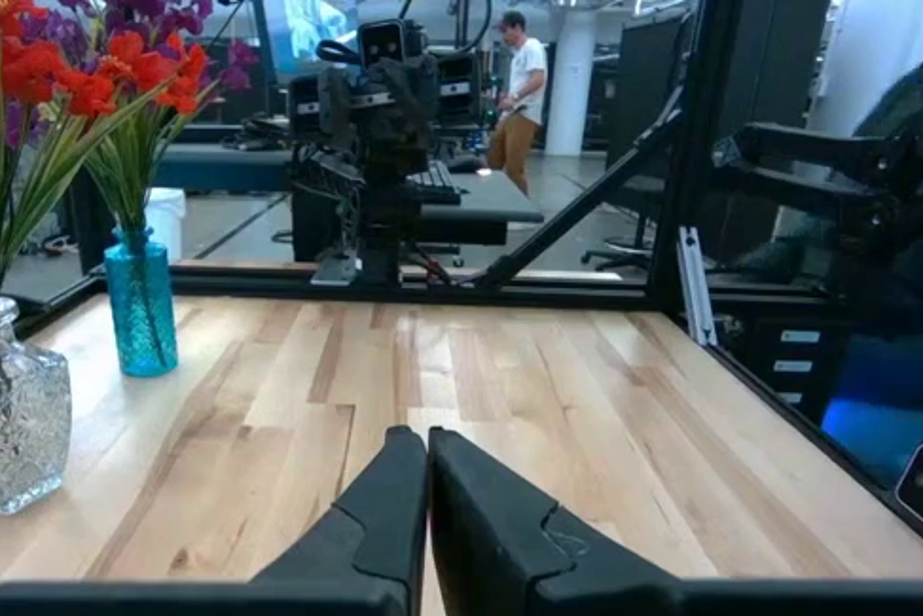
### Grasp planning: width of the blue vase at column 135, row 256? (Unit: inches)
2.0 in

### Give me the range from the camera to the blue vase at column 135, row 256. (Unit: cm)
53.6 cm

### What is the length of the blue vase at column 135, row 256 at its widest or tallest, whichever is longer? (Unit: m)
0.132 m

